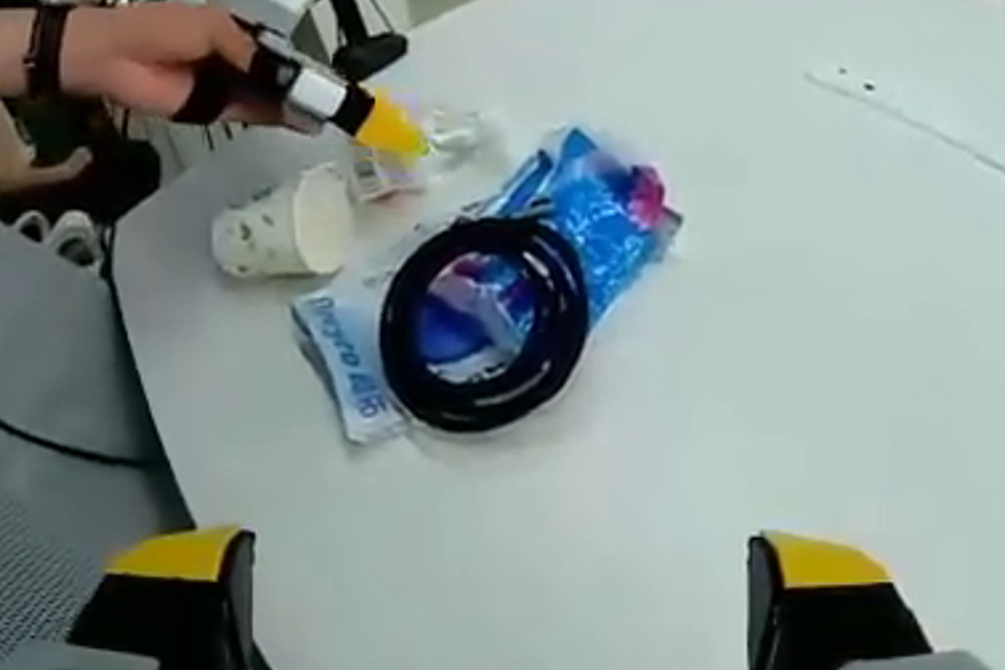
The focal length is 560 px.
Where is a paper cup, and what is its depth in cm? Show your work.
Pixel: (291, 229)
Endpoints: (283, 184), (283, 275)
Apparent size = 275 − 184 = 91 px
Real size ≈ 5.9 cm
Depth = focal length × real size / apparent size = 560 × 5.9 / 91 = 36.3 cm
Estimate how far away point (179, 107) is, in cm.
31.9
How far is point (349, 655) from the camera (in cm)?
20.3
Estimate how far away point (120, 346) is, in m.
0.399
